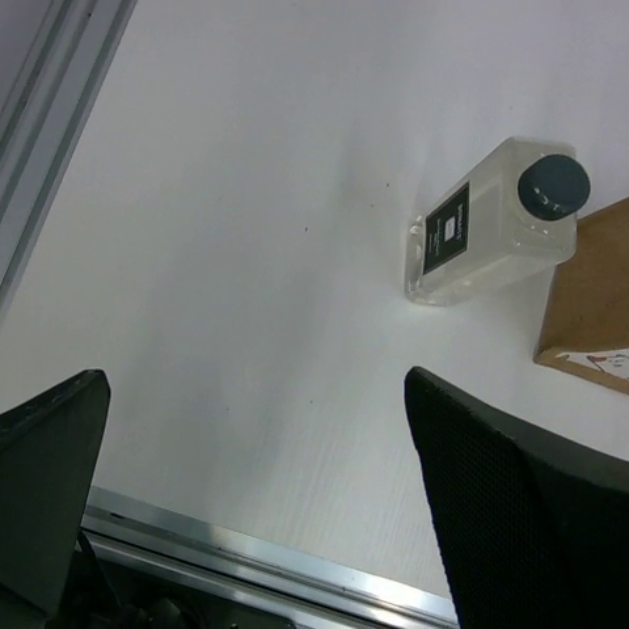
The dark grey cap @ (554, 186) has a width of 3.6 centimetres.
The depth at the dark grey cap @ (554, 186) is 27.8 centimetres.
